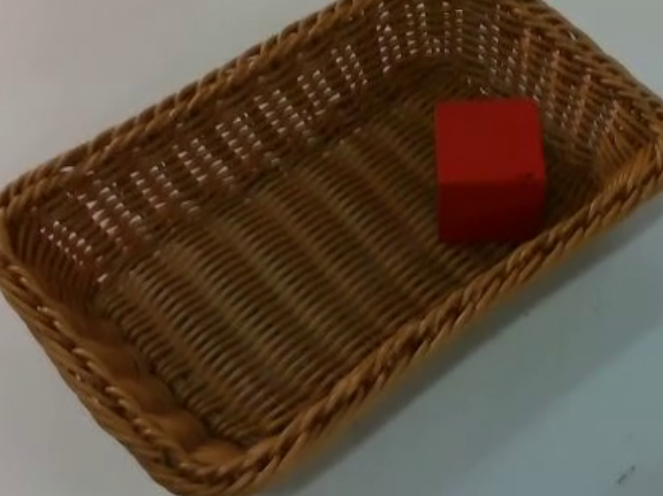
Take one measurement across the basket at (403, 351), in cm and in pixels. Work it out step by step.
Actual size: about 29.6 cm
Edges: (70, 386), (563, 16)
Apparent size = sqrt((563 - 70)^2 + (386 - 16)^2) = 616 px
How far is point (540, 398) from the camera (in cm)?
46.9
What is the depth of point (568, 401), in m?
0.468
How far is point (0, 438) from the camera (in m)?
0.460
